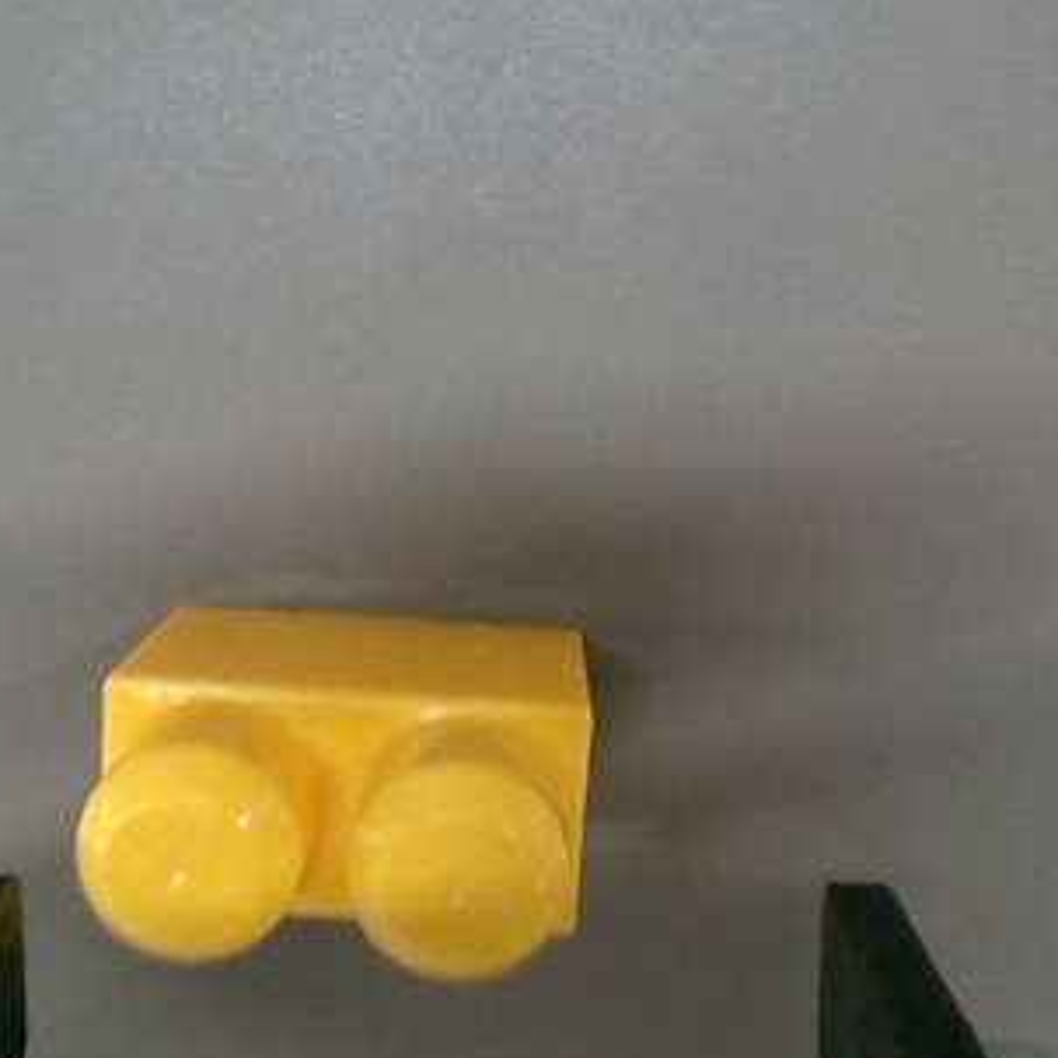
What's the minimum gripper opening that fits around the small orange-yellow two-stud plastic block at 375,769?
Options: 0.06 metres | 0.03 metres
0.06 metres
What depth does the camera see the small orange-yellow two-stud plastic block at 375,769 at?
Options: 0.05 metres | 0.31 metres | 0.09 metres | 0.17 metres
0.17 metres
